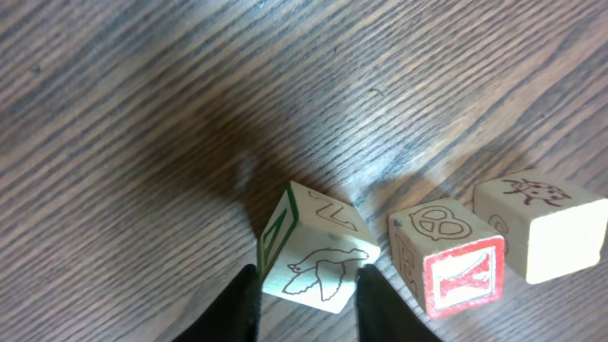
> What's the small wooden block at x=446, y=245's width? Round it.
Close to 4 centimeters.
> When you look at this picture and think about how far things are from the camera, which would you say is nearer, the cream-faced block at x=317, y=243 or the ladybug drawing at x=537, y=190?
The cream-faced block, by the look of it.
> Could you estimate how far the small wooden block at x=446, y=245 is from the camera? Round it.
10 centimeters from the camera.
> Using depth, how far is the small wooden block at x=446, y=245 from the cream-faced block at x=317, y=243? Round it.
Somewhere around 5 centimeters.
